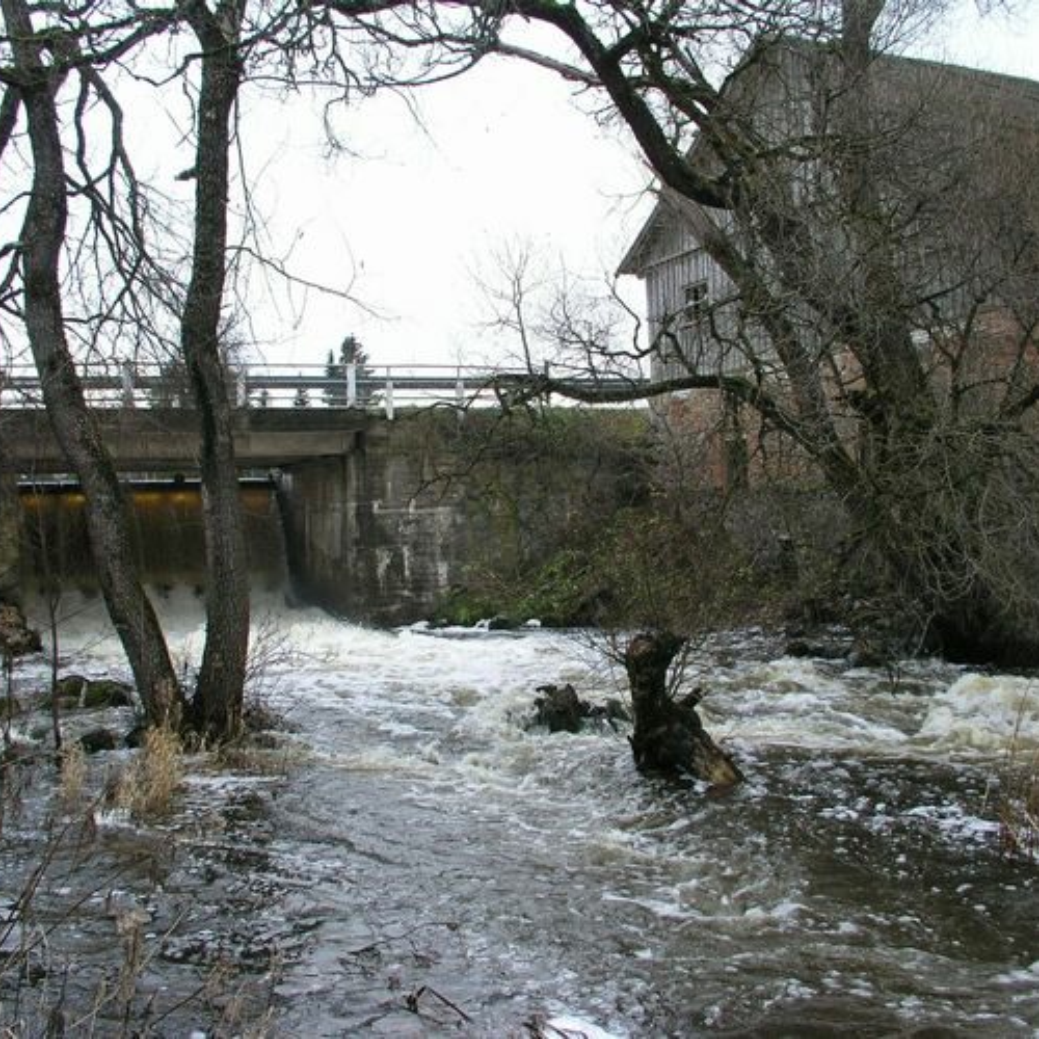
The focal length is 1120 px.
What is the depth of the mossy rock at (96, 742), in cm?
975.8
